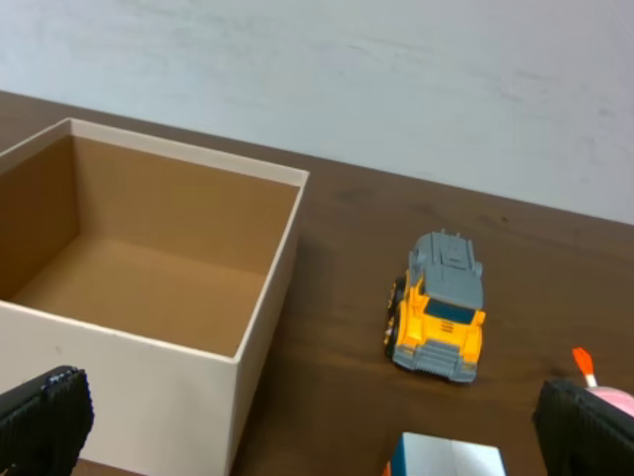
Guess how far the spot at pixel (271, 349) is from the lens. approx. 12.9 inches
Tell me the distance between the camera and the spot at pixel (56, 31). approx. 21.6 inches
Estimate how far from the lens the spot at pixel (450, 97) is. approx. 20.9 inches
Can you tell me which is farther away, the spot at pixel (166, 312) or the spot at pixel (413, 188)? the spot at pixel (413, 188)
When you look at this photo, can you tell me which of the two, the spot at pixel (330, 382) or the spot at pixel (603, 78), is positioned farther away from the camera that took it? the spot at pixel (603, 78)
Taking depth into account, what's the distance between the spot at pixel (603, 78) and the spot at pixel (450, 97)? approx. 6.1 inches
Distance between the spot at pixel (271, 349) and the spot at pixel (330, 382) please approx. 1.8 inches
Distance of the spot at pixel (56, 31) relative to the spot at pixel (166, 312)? approx. 16.3 inches
